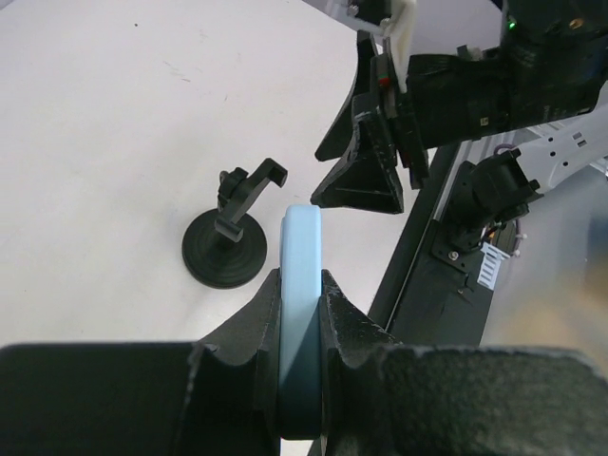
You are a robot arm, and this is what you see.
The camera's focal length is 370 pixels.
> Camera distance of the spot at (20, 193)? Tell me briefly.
In camera coordinates, the spot at (20, 193) has a depth of 47.1 cm.
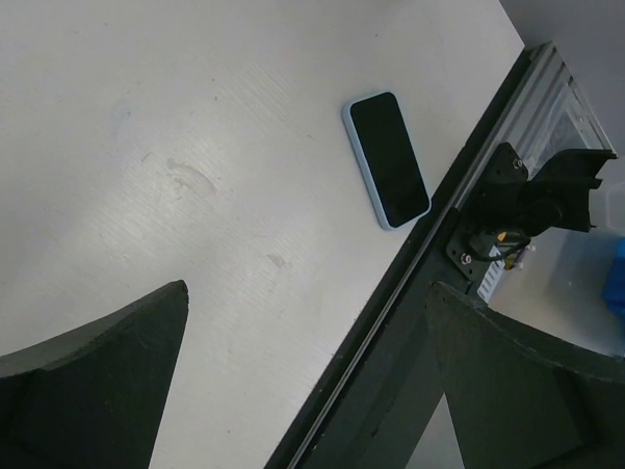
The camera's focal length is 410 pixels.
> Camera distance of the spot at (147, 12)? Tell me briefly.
In camera coordinates, the spot at (147, 12) has a depth of 34.5 cm.
